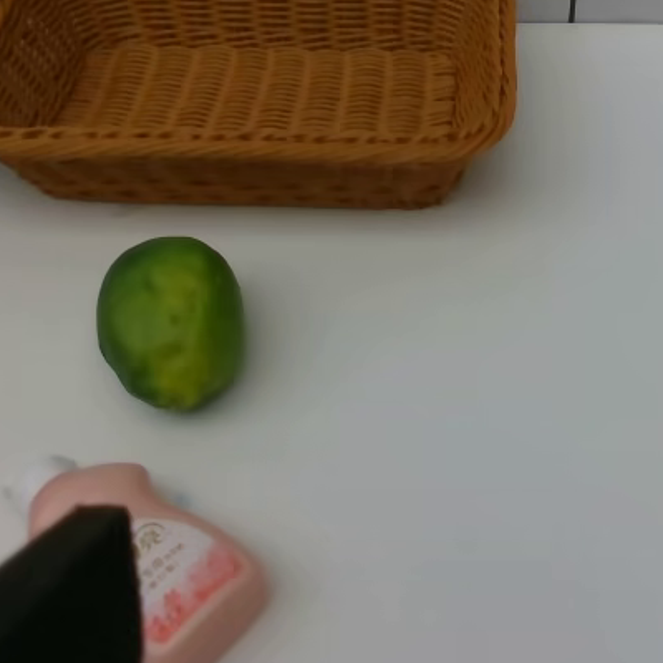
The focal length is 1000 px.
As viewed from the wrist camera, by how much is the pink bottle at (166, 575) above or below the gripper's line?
I'd say 5.7 inches down.

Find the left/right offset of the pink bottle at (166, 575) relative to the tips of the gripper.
Estimate: 3.9 inches left.

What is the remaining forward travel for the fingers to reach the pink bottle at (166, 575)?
Roughly 7.2 inches ahead of the tips.

